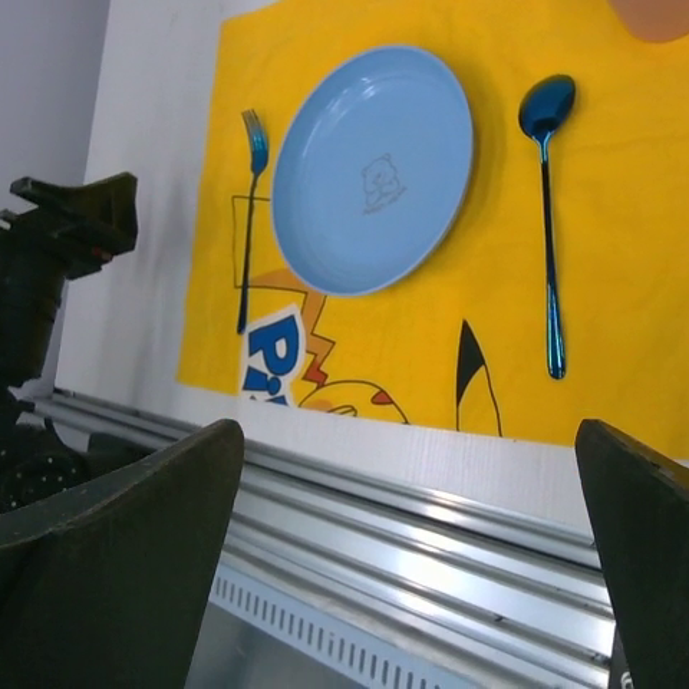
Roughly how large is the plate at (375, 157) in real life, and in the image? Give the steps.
True size ≈ 20.4 cm
Opposite edges: (314, 288), (431, 54)
Size in pixels = √((431 - 314)² + (288 - 54)²) = 262 px
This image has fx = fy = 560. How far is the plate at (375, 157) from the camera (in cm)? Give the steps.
Depth = focal length × true size / size in pixels = 560 × 20.4 / 262 = 43.6 cm
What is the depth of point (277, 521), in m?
0.492
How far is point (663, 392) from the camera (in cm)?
32.8
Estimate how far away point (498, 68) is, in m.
0.408
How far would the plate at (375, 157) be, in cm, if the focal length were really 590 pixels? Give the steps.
Depth = focal length × true size / size in pixels = 590 × 20.4 / 262 = 45.9 cm
